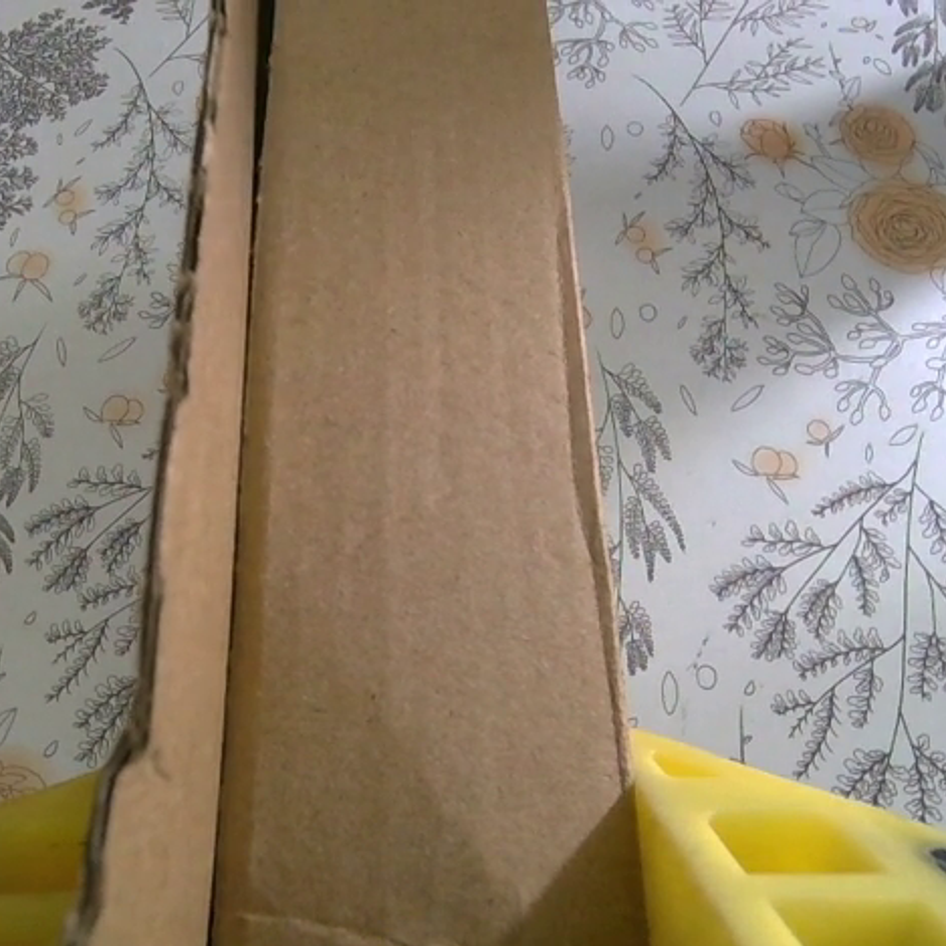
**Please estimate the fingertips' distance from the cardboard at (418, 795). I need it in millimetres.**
About 26 mm

